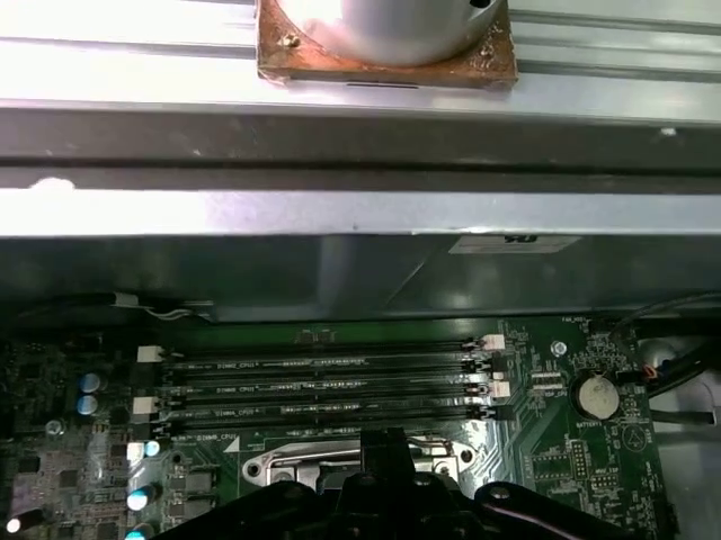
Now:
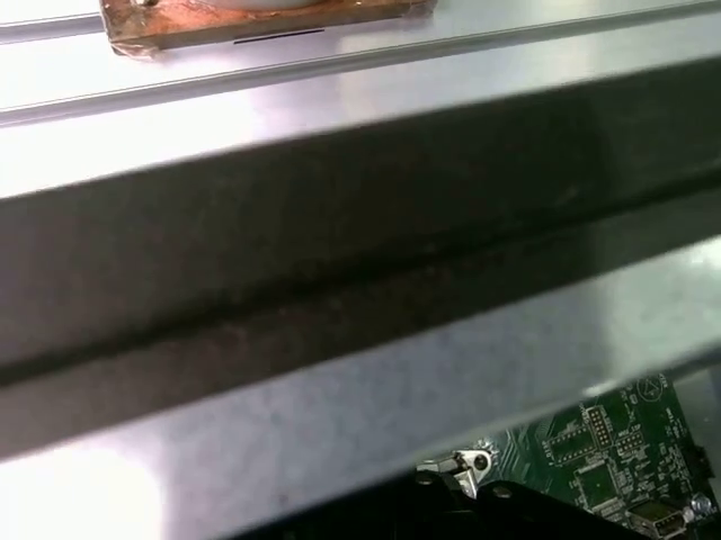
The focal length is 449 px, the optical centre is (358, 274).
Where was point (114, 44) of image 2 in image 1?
[260, 69]
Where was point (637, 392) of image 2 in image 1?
[621, 438]
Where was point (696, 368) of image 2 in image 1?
[686, 439]
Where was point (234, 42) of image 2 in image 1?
[347, 84]
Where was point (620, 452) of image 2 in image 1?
[593, 487]
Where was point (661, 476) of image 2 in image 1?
[629, 520]
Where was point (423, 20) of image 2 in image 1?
[502, 93]
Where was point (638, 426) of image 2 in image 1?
[615, 469]
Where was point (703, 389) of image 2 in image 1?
[690, 460]
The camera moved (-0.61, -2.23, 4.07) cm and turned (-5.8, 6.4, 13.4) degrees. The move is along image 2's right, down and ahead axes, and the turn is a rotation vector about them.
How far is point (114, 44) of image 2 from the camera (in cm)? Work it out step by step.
Same point in image 1: (260, 69)
Lens distortion: small
Corrected for the turn = (260, 69) rotated by (5.8, -6.4, -13.4) degrees = (144, 40)
Shift in x = 144 - 114 = 30 px
Pixels from centre = 144 - 358 = -214 px
Depth = (focal length * move right - pixels from centre * move ahead) / shift = (449 * (-0.61) - (-214) * 4.07) / 30 = (-273.89 - (-870.98)) / 30 = 597.09 / 30 = 19.9 cm
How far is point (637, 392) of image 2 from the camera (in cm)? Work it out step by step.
Same point in image 1: (621, 438)
Lens distortion: small
Corrected for the turn = (621, 438) rotated by (5.8, -6.4, -13.4) degrees = (575, 327)
Shift in y = 327 - 392 = -65 px
Pixels from centre = 327 - 274 = 53 px
Depth = (focal length * move down - pixels from centre * move ahead) / shift = (449 * (-2.23) - 53 * 4.07) / (-65) = (-1001.27 - 215.71) / (-65) = -1216.98 / (-65) = 18.7 cm
